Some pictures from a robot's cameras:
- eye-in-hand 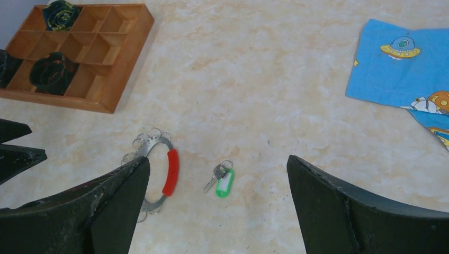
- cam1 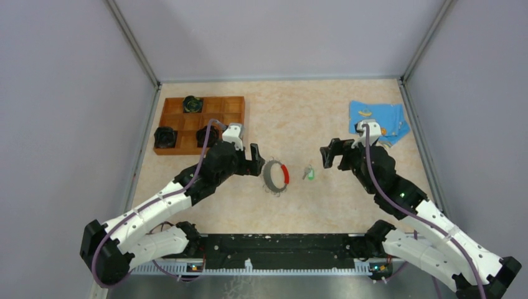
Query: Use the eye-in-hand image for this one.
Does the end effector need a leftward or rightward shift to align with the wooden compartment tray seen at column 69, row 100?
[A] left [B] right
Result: [A]
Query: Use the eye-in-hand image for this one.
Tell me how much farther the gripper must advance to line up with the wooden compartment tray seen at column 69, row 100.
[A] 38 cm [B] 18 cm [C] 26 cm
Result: [C]
